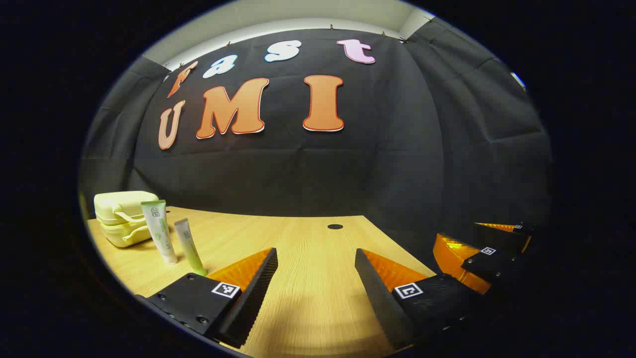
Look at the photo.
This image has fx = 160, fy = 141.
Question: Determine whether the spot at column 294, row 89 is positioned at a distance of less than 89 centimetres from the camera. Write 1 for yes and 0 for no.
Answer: 1

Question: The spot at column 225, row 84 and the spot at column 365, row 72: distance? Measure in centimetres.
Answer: 68.8

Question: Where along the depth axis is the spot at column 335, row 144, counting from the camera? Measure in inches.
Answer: 23.1

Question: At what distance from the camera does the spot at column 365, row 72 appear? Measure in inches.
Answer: 22.5

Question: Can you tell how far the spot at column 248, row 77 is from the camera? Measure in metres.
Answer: 0.537

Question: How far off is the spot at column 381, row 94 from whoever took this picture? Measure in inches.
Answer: 22.4

